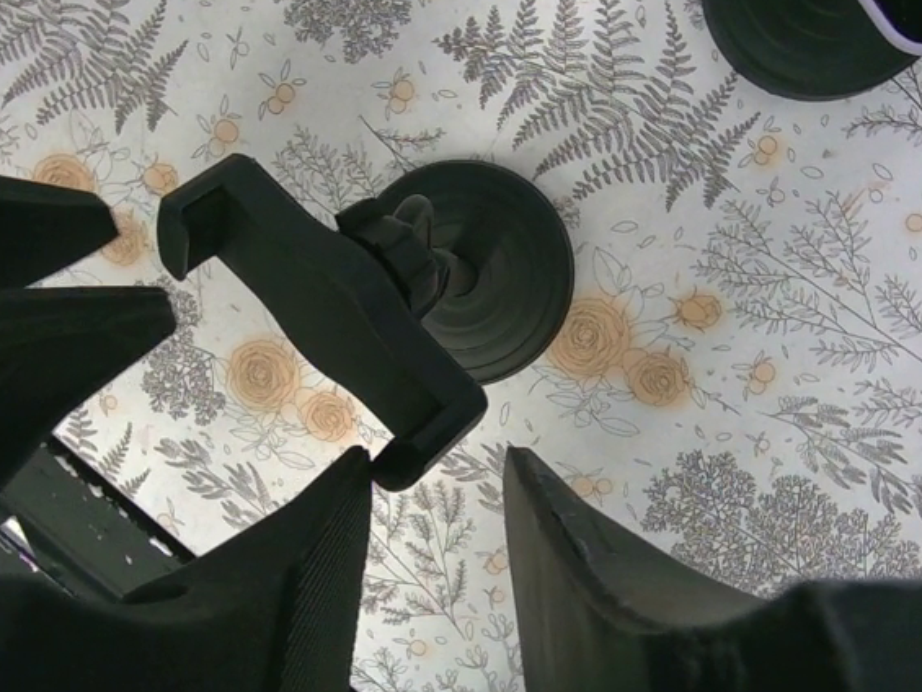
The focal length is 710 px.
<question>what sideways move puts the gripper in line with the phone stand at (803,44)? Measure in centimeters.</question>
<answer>right by 16 cm</answer>
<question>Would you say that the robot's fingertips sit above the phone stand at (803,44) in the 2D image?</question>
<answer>no</answer>
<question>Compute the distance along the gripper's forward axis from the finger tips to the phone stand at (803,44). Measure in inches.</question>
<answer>~9 in</answer>
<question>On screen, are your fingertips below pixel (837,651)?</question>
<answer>no</answer>
